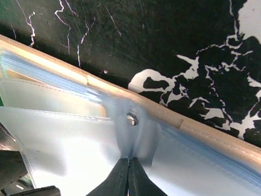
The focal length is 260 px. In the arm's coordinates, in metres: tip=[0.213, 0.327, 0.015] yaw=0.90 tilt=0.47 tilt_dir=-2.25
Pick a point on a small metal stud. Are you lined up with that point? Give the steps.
Small metal stud: at (132, 120)
Spot straight below the gripper: (130, 158)
Gap right in the picture ≈ 0.004 m
Gap up in the picture ≈ 0.042 m
Picture right, in the arm's axes = (cos(yaw), sin(yaw)) = (cos(0.90), sin(0.90)) = (0.622, 0.783)
Picture up, in the arm's axes = (-sin(yaw), cos(yaw)) = (-0.783, 0.622)
Move = gap right × picture right + gap up × picture up = 0.004 × (0.622, 0.783) + 0.042 × (-0.783, 0.622) = (-0.030, 0.029) m
Target = tip + move = (0.213, 0.327) + (-0.030, 0.029) = (0.183, 0.356) m
Length of the move = √((-0.030)² + 0.029²) = 0.042 m
Lined up (within 0.02 m)? 0.042 ≥ 0.02, so no
